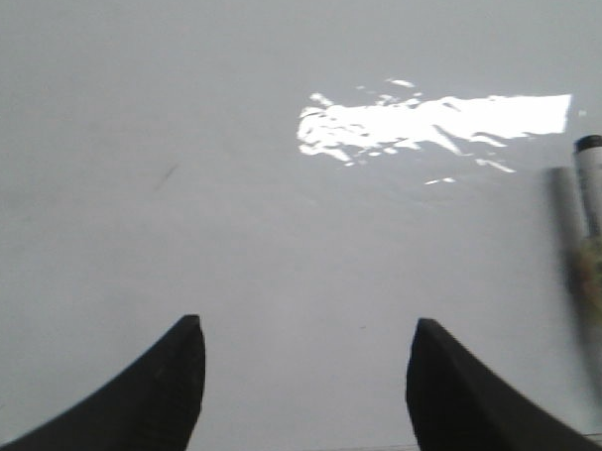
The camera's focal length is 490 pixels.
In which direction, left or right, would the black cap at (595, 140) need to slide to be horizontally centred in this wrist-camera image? Left.
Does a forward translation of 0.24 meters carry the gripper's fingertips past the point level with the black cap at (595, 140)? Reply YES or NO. YES.
